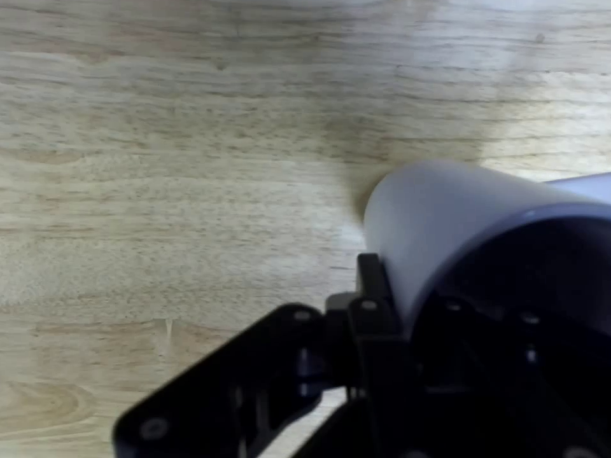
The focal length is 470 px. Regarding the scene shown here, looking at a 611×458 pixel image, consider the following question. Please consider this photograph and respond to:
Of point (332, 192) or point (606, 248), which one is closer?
point (606, 248)

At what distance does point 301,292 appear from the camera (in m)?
0.282

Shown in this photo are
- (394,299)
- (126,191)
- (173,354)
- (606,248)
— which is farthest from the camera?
(173,354)

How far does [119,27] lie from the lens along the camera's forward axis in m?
0.238

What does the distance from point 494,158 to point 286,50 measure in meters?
0.125

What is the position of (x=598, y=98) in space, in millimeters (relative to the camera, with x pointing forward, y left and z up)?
(246, -153, 68)

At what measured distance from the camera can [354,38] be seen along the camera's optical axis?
0.238 m

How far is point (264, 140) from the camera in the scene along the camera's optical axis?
0.834ft

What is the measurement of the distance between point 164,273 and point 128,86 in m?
0.107

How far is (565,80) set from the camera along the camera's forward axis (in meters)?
0.243

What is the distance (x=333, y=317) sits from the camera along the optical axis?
0.131 m

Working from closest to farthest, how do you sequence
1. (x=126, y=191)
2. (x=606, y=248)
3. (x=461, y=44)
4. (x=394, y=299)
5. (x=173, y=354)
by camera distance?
(x=394, y=299)
(x=606, y=248)
(x=461, y=44)
(x=126, y=191)
(x=173, y=354)

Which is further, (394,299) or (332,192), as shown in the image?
(332,192)

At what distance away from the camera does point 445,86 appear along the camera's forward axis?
245mm

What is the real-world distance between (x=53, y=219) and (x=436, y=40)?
23.3 centimetres

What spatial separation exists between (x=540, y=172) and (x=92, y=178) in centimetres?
24.8

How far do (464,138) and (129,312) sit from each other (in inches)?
8.73

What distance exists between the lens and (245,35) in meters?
0.238

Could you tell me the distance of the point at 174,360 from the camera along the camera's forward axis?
0.979 ft

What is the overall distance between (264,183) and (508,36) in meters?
0.147

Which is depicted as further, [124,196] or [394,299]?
[124,196]

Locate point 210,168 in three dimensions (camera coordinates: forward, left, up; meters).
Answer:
(0.259, 0.053, 0.034)

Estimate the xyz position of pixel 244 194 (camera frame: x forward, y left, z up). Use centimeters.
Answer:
(26.4, 3.5, 1.9)
